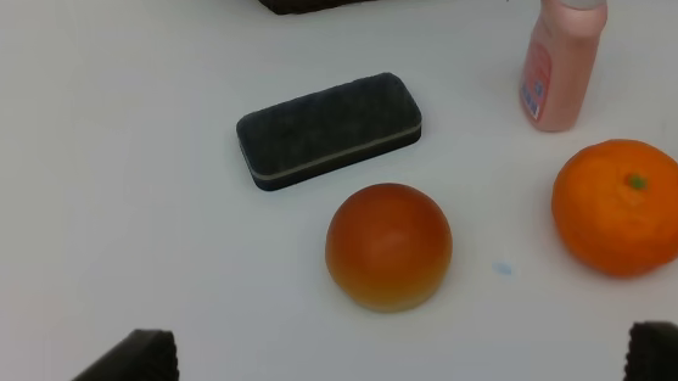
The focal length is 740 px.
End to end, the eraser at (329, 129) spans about 104 mm.
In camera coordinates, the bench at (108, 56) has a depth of 479 mm.
